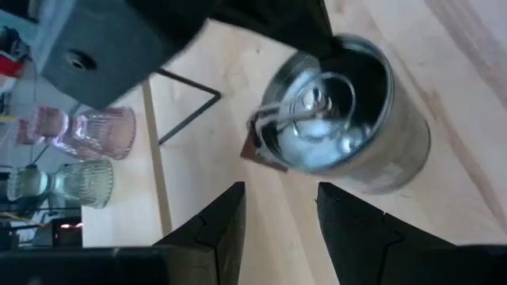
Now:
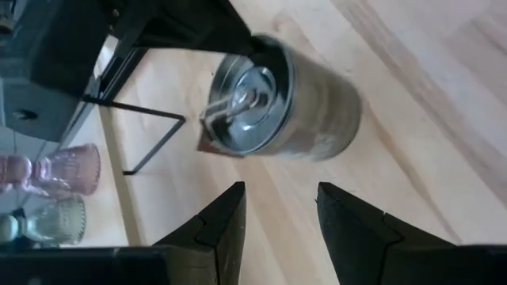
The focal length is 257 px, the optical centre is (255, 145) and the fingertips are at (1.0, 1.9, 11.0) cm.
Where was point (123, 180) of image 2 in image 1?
[159, 150]
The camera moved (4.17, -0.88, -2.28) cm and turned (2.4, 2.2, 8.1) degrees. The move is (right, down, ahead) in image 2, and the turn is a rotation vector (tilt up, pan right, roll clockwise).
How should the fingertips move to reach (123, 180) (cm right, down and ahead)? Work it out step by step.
In image 1: (159, 150)
Lens distortion: small
With the camera's turn undone = (159, 150) rotated by (-2.4, -2.2, -8.1) degrees = (150, 175)
Disparity in x = 150 − 123 = 27 px
Pixels from centre = 150 − 255 = -105 px
Depth = (focal length × move right − pixels from centre × move ahead) ÷ disparity = (257 × 4.17 − (-105) × (-2.28)) ÷ 27 = (1071.69 − 239.4) ÷ 27 = 832.29 ÷ 27 = 30.8 cm
Right of the camera = (x − centre x) × depth ÷ focal length = (123 − 255) × 30.8 ÷ 257 = -15.8 cm
Down from the camera = (y − centre y) × depth ÷ focal length = (180 − 145) × 30.8 ÷ 257 = 4.2 cm
Offset = (right, down, depth) − fingertips = (-15.8, 4.2, 30.8) − (1.0, 1.9, 11.0) = (-16.8, 2.3, 19.8) cm
Between the fingers? no
